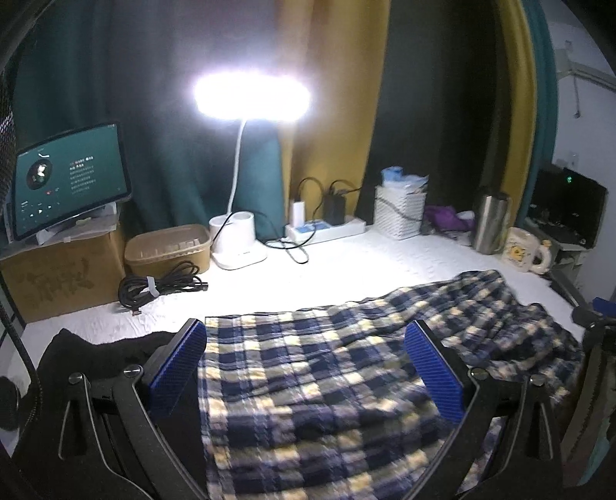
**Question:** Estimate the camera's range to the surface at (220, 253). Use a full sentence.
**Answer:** The distance between the lens and the surface at (220, 253) is 407 millimetres.

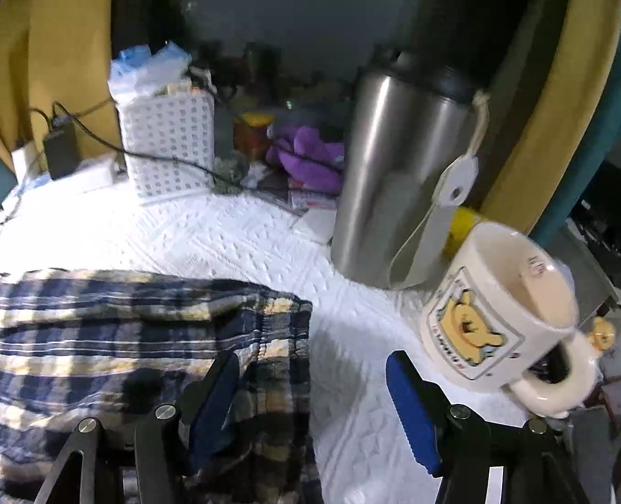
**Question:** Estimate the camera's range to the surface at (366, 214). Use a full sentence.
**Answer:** The distance between the lens and the surface at (366, 214) is 185 millimetres.

